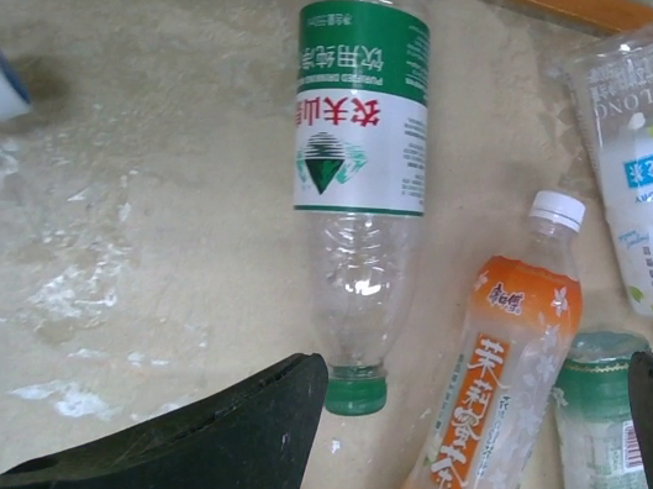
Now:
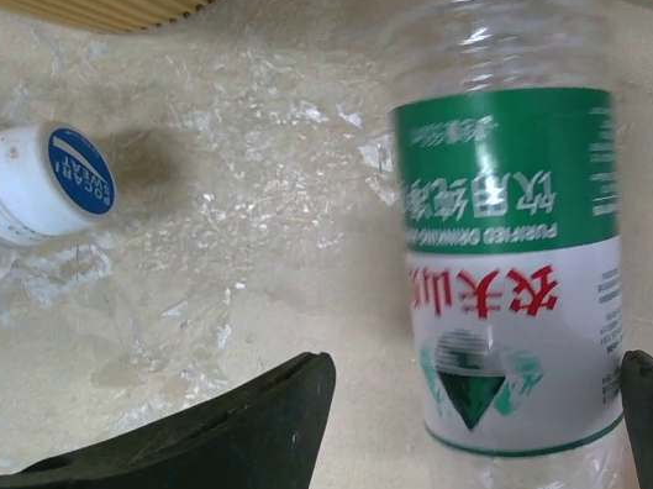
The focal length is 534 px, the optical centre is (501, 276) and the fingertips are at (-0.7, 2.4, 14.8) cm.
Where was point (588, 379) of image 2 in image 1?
[392, 168]
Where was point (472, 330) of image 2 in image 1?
[329, 132]
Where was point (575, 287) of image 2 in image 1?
[390, 116]
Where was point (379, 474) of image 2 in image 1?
[264, 305]
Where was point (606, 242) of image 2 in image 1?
[412, 101]
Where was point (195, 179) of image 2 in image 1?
[85, 93]
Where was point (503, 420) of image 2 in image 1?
[340, 187]
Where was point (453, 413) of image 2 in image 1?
[311, 186]
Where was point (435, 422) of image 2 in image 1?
[299, 197]
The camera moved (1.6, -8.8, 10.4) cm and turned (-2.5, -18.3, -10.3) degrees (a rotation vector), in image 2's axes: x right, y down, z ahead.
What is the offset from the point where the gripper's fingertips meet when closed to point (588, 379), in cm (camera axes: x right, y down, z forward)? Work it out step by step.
In image 1: (392, 168)
Lens distortion: small
Corrected for the turn = (392, 168) rotated by (2.5, 18.3, 10.3) degrees = (586, 142)
Shift in y = 142 - 379 = -237 px
Pixels from centre = 142 - 276 = -134 px
Depth = (focal length * move down - pixels from centre * move ahead) / shift = (534 * (-8.8) - (-134) * 10.4) / (-237) = (-4699.2 - (-1393.6)) / (-237) = -3305.6 / (-237) = 13.9 cm
Right of the camera = (x - centre x) * depth / focal length = (588 - 501) * 13.9 / 534 = 2.3 cm
Down from the camera = (y - centre y) * depth / focal length = (379 - 276) * 13.9 / 534 = 2.7 cm
Offset = (right, down, depth) - fingertips = (2.3, 2.7, 13.9) - (-0.7, 2.4, 14.8) = (3.0, 0.3, -0.9) cm
Between the fingers? maybe
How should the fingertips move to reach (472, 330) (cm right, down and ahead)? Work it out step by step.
In image 1: (329, 132)
Lens distortion: small
Corrected for the turn = (329, 132) rotated by (2.5, 18.3, 10.3) degrees = (533, 100)
Shift in y = 100 - 330 = -230 px
Pixels from centre = 100 - 276 = -176 px
Depth = (focal length * move down - pixels from centre * move ahead) / shift = (534 * (-8.8) - (-176) * 10.4) / (-230) = (-4699.2 - (-1830.4)) / (-230) = -2868.8 / (-230) = 12.5 cm
Right of the camera = (x - centre x) * depth / focal length = (472 - 501) * 12.5 / 534 = -0.7 cm
Down from the camera = (y - centre y) * depth / focal length = (330 - 276) * 12.5 / 534 = 1.3 cm
Offset = (right, down, depth) - fingertips = (-0.7, 1.3, 12.5) - (-0.7, 2.4, 14.8) = (0.0, -1.1, -2.3) cm
Between the fingers? no
